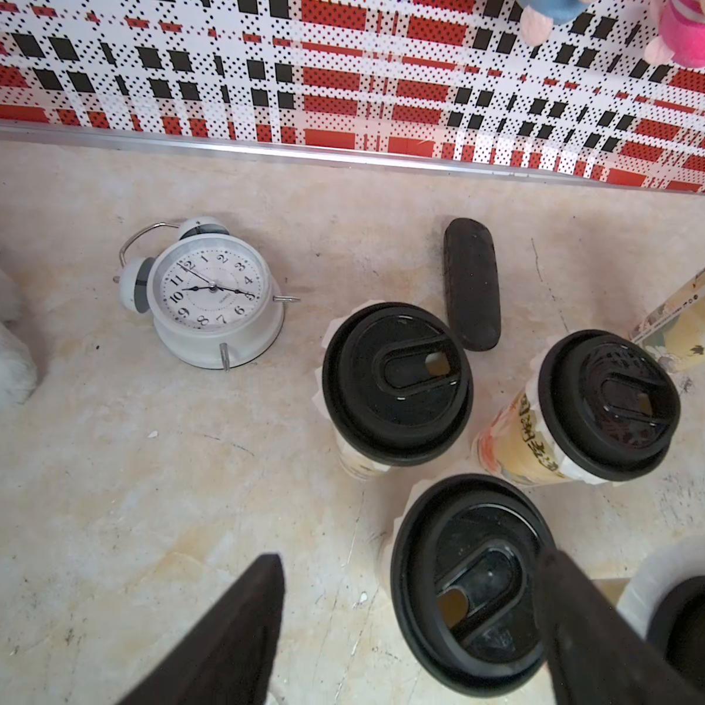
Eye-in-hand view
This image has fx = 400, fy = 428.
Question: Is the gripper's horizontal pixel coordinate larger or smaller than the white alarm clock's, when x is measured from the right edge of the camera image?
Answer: smaller

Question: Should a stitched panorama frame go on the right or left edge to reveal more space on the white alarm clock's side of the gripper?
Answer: left

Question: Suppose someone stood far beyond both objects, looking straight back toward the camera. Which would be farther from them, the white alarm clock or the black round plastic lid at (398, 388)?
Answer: the black round plastic lid

